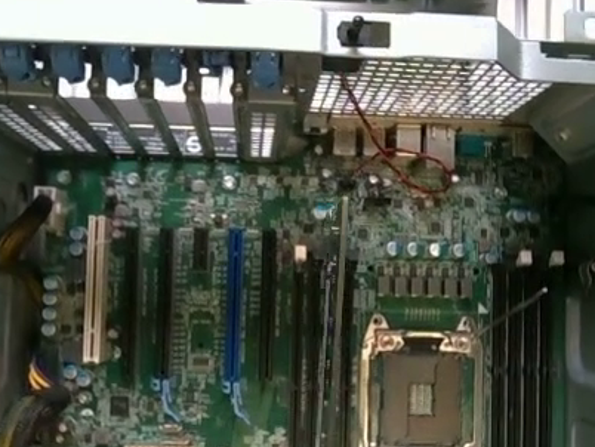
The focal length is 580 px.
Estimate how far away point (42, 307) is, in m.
0.35
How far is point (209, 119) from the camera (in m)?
0.28
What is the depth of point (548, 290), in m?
0.36
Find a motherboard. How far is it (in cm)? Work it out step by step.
Position in the image: (249, 316)
Edge pixels: (48, 342), (550, 345)
Apparent span = sqrt((550 - 48)^2 + (345 - 342)^2) = 502 px
Physical span ≈ 30.8 cm
Distance = focal length * physical span / apparent span = 580 * 30.8 / 502 = 35.6 cm
